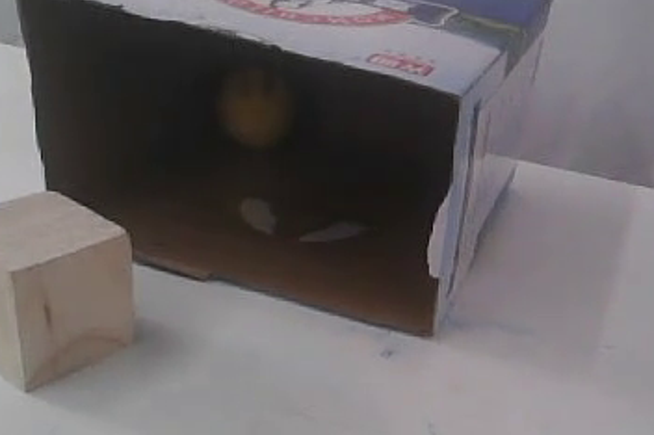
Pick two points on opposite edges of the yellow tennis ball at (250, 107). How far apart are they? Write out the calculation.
Real size: about 5.2 cm
Endpoints: (218, 107), (292, 107)
Apparent size = 292 - 218 = 74 px
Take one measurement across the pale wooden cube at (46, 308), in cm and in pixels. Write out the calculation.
Real size: about 8.4 cm
Endpoints: (16, 201), (64, 373)
Apparent size = sqrt((64 - 16)^2 + (373 - 201)^2) = 179 px
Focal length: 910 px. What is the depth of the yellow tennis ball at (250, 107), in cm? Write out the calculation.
Distance = focal length * real size / apparent size = 910 * 5.2 / 74 = 63.9 cm
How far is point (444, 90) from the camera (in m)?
0.41
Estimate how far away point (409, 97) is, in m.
0.43
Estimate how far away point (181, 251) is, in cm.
53.0
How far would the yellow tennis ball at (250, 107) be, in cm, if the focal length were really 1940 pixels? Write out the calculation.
Distance = focal length * real size / apparent size = 1940 * 5.2 / 74 = 136.3 cm
